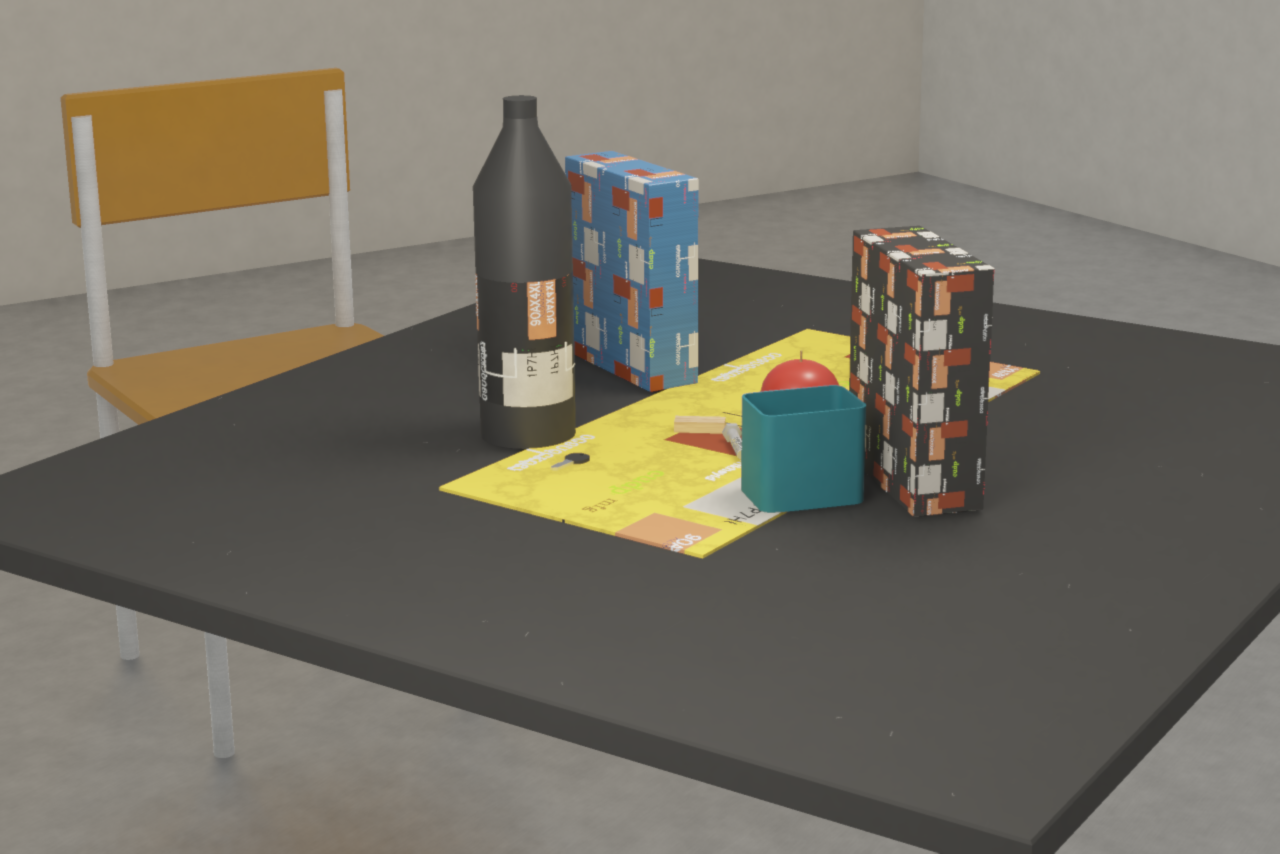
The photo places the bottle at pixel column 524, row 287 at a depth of 1.88 meters.
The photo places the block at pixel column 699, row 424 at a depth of 1.96 meters.
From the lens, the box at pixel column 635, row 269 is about 2.07 meters away.
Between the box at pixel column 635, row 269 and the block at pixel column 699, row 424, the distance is 0.19 meters.
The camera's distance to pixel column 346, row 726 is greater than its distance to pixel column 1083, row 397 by 0.91 meters.
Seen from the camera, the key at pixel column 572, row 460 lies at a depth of 1.89 meters.
